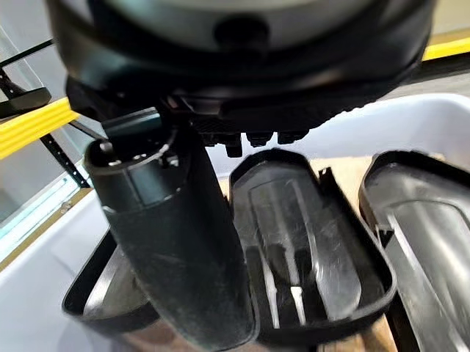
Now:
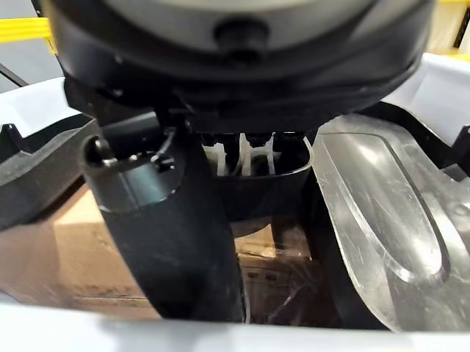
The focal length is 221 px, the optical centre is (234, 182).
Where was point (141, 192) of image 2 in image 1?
moved
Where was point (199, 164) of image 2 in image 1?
on the gripper
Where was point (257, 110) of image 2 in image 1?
on the gripper
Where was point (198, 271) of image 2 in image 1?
on the gripper
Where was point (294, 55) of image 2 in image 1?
on the gripper
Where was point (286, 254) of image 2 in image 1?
out of view
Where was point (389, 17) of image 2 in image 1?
on the gripper
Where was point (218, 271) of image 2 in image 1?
on the gripper
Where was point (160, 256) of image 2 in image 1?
on the gripper
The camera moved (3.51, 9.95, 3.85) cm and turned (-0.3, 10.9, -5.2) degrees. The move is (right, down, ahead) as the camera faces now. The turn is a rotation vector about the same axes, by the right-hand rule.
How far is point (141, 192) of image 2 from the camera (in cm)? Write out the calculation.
In image 1: it moved, so can't triangulate
Depth by eye ≈ 5.5 cm
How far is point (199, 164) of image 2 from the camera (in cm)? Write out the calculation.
In image 1: it moves with the camera, so can't triangulate
Depth by eye ≈ 6.6 cm
